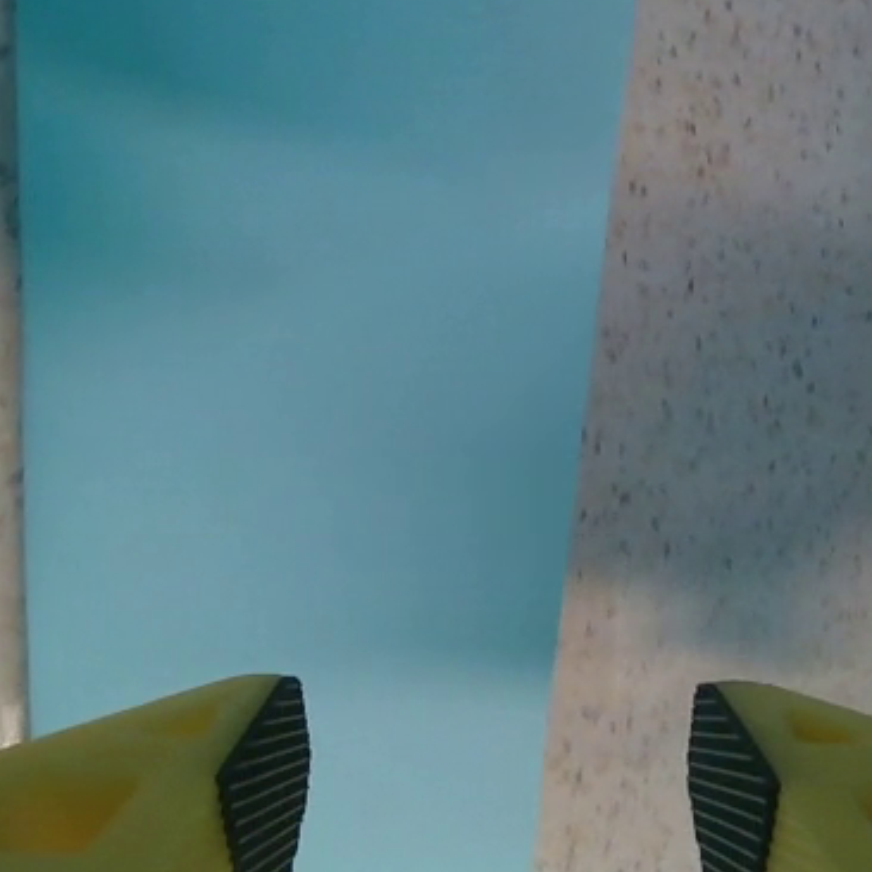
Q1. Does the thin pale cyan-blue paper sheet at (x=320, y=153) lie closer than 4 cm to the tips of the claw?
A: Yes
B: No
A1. B

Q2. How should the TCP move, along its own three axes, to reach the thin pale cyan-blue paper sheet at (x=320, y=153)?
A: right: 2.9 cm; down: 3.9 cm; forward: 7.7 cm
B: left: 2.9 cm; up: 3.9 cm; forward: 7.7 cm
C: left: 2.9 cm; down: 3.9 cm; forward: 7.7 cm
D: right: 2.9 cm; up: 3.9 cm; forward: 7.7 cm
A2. B

